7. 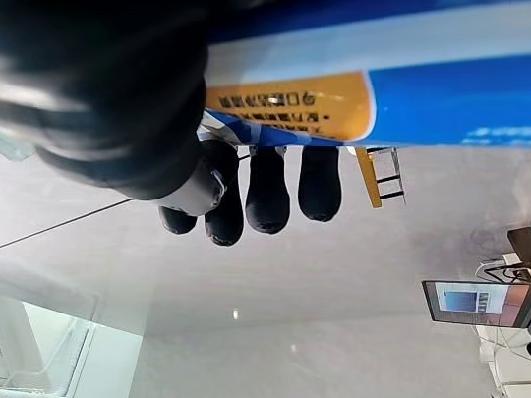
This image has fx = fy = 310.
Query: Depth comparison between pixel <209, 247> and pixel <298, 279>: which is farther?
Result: Farther: pixel <298, 279>
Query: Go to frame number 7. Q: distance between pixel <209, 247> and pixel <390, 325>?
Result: About 73.9 cm apart.
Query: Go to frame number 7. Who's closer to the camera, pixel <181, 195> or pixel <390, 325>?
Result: Pixel <181, 195> is the nearer one.
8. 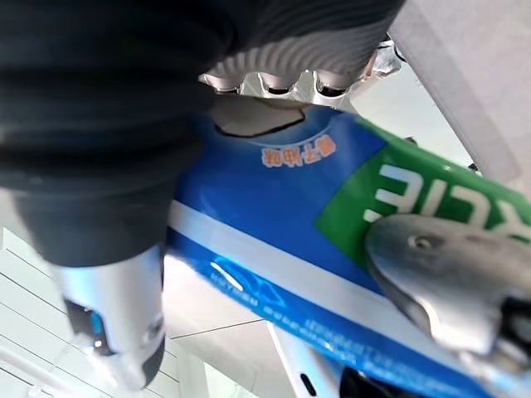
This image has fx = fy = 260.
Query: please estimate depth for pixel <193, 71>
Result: Depth: 6.3 cm.
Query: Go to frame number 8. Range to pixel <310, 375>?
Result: 10.2 cm, roughly.
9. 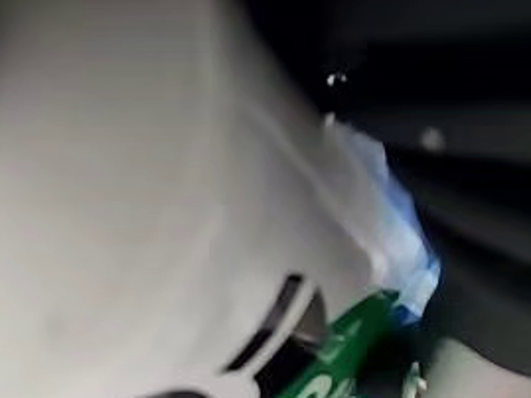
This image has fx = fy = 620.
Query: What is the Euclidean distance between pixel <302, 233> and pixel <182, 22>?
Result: About 3.8 cm.
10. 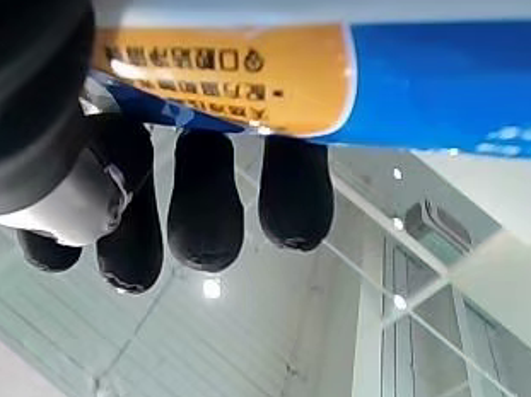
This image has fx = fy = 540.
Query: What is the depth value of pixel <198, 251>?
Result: It's 13.6 cm away.
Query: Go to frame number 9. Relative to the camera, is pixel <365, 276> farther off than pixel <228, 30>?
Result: Yes.
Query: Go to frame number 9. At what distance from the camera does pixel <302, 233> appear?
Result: The camera is 9.9 cm from pixel <302, 233>.
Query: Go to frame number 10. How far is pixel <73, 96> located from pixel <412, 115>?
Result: Somewhere around 4.6 cm.
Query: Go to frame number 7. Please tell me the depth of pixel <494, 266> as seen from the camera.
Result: Around 88.1 cm.
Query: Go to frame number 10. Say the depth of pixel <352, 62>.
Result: It's roughly 7.1 cm from the lens.
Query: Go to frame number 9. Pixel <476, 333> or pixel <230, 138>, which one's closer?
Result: It looks like pixel <230, 138> is nearer.
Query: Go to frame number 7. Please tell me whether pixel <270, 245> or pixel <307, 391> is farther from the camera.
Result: It's pixel <307, 391>.
